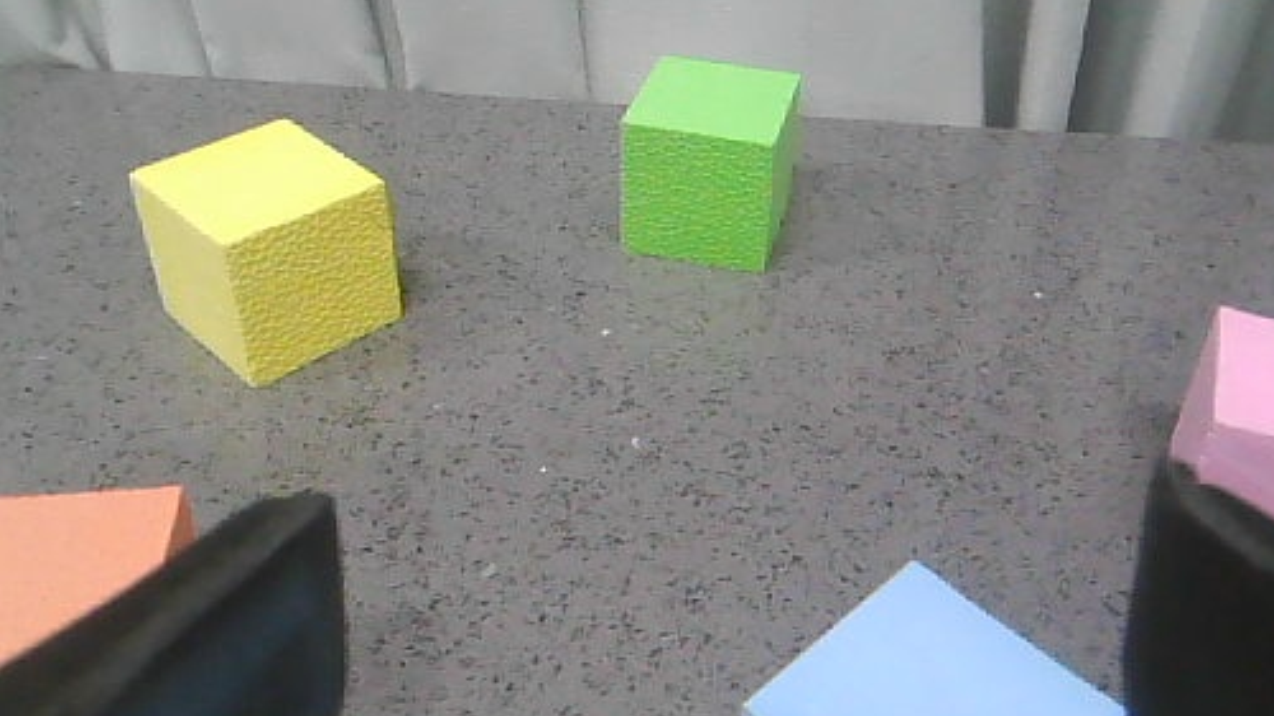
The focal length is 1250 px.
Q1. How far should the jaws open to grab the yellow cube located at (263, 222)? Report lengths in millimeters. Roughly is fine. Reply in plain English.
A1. I'd say 87 mm.

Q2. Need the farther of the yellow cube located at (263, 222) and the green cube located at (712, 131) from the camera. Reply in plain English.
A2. The green cube is farther.

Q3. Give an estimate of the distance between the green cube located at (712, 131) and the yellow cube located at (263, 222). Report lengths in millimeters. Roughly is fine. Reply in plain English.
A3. About 164 mm apart.

